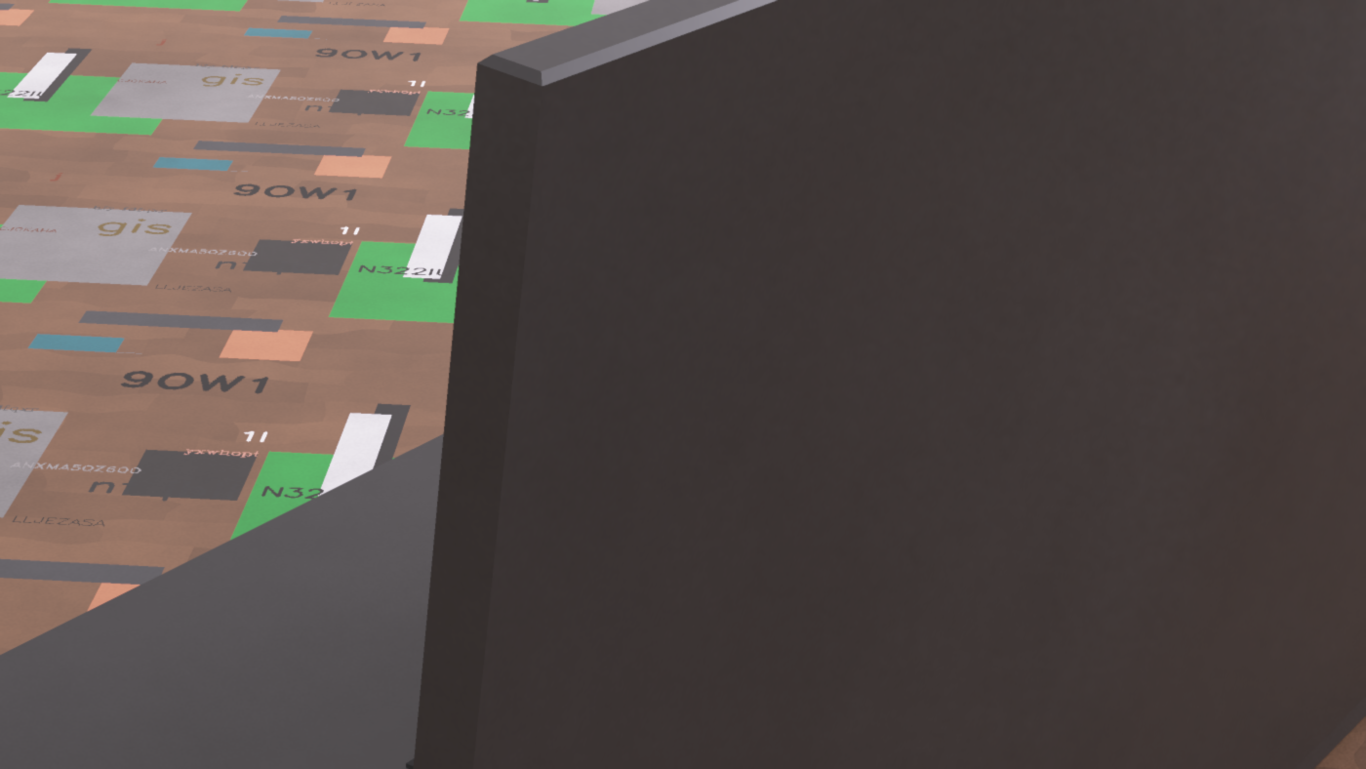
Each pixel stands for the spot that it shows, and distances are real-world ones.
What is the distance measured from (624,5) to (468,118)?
0.559 ft

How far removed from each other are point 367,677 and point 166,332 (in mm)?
241

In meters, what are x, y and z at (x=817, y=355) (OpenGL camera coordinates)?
(0.016, 0.003, -0.350)

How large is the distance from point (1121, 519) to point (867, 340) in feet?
0.378

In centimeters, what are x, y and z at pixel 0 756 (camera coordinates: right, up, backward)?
(-13.8, -7.5, -58.5)

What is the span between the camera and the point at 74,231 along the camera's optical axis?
0.911 metres

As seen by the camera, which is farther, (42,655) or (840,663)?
(42,655)

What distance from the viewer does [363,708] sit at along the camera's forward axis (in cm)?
60.9

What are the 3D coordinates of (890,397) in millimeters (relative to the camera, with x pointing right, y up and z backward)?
(27, -2, -372)

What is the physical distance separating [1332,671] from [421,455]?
24.1cm

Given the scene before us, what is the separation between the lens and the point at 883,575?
0.390 metres

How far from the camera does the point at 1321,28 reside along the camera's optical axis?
463 millimetres

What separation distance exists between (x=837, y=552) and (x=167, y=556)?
0.356m

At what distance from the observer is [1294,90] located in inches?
18.20

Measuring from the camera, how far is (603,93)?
0.950ft

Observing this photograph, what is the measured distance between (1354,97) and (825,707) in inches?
6.52

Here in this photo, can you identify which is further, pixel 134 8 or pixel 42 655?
pixel 134 8

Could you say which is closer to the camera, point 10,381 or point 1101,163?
point 1101,163

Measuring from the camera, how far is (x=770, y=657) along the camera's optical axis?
368mm

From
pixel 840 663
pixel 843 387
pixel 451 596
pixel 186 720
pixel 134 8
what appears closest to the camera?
pixel 451 596

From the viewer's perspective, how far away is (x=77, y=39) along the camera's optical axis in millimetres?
1113

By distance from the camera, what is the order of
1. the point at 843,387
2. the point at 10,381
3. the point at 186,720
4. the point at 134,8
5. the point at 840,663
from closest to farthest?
1. the point at 843,387
2. the point at 840,663
3. the point at 186,720
4. the point at 10,381
5. the point at 134,8

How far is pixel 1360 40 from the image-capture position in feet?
1.580
